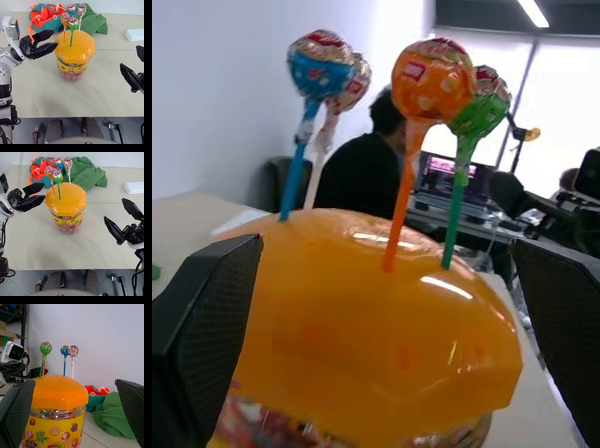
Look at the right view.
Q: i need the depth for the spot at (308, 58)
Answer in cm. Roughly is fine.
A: 15
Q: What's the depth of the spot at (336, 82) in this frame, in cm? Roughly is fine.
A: 15
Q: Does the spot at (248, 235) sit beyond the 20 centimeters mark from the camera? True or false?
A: false
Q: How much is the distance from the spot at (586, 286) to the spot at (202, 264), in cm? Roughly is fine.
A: 8
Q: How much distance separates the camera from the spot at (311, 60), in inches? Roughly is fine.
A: 6
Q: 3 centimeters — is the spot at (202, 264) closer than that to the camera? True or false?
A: false
